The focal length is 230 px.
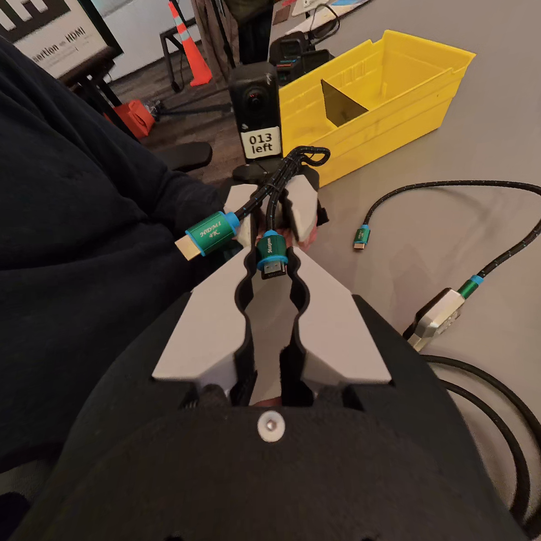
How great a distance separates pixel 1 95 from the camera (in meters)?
0.210

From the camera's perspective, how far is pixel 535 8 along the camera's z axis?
0.503m

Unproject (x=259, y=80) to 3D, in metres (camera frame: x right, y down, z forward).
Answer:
(-0.010, -0.163, 0.196)

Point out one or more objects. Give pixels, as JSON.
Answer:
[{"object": "bundled cable", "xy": [281, 181]}]

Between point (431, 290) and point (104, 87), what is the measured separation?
3634mm

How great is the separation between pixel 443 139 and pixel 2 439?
0.678 metres

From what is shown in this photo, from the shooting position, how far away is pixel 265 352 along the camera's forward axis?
12.32 inches

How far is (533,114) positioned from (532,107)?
0.059 ft

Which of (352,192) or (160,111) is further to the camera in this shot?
(160,111)

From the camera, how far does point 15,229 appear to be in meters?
0.201

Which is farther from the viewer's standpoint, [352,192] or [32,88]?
[352,192]

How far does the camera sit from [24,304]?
0.194 metres

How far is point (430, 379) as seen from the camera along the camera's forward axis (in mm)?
63

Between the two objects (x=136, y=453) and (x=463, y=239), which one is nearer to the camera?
(x=136, y=453)

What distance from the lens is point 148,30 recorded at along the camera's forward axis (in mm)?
3572

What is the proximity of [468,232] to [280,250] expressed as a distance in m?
0.316

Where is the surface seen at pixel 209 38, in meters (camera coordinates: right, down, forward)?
(-0.452, -1.718, 1.683)

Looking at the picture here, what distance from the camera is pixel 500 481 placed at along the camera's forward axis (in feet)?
0.643
